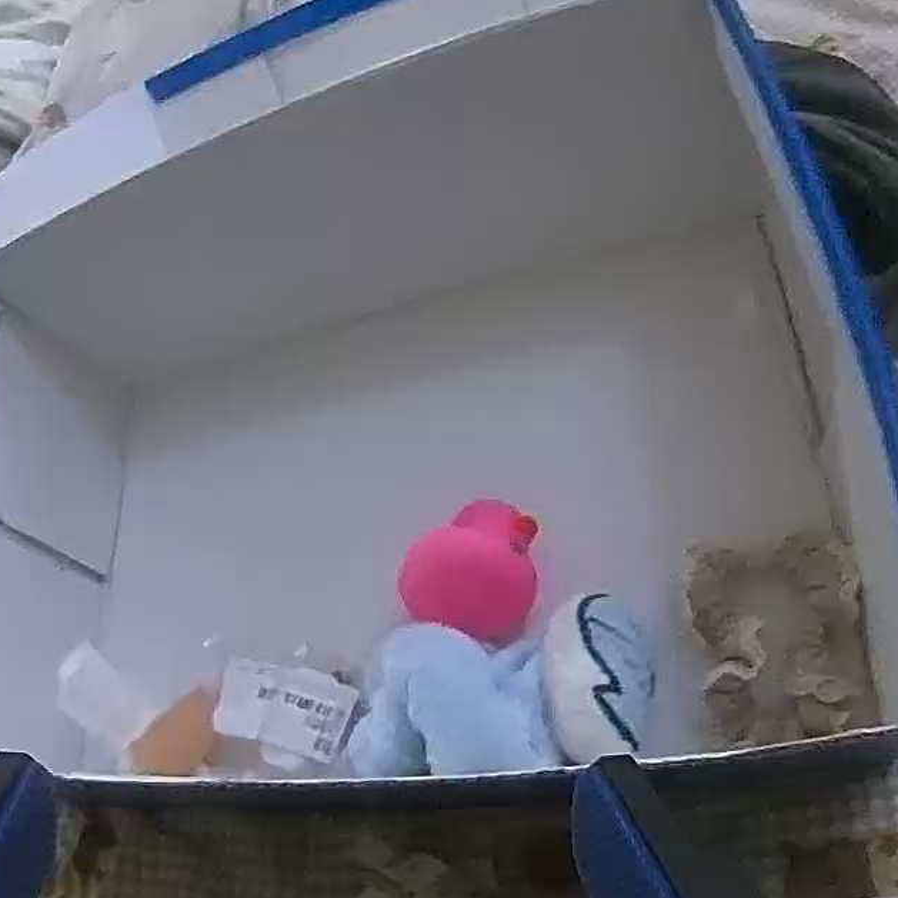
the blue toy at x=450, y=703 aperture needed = 5 cm
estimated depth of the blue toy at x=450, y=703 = 23 cm
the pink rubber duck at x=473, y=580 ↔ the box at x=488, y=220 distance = 15 cm
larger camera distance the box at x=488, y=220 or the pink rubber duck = The box
